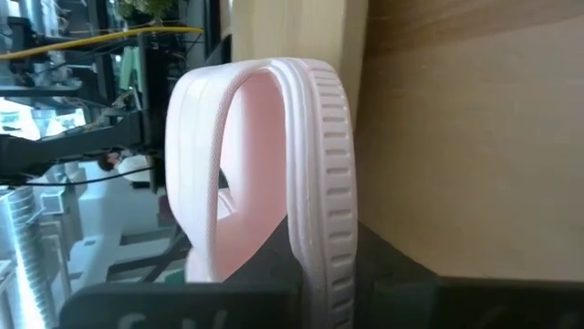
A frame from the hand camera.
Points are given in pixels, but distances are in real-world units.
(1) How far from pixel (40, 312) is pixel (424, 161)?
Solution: About 542.9 cm apart.
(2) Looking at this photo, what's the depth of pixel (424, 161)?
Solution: I'd estimate 15.2 cm.
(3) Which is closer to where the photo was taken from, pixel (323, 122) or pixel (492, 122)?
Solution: Pretty sure it's pixel (323, 122).
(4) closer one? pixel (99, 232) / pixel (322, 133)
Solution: Going with pixel (322, 133).
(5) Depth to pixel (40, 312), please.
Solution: It's 390.5 cm away.
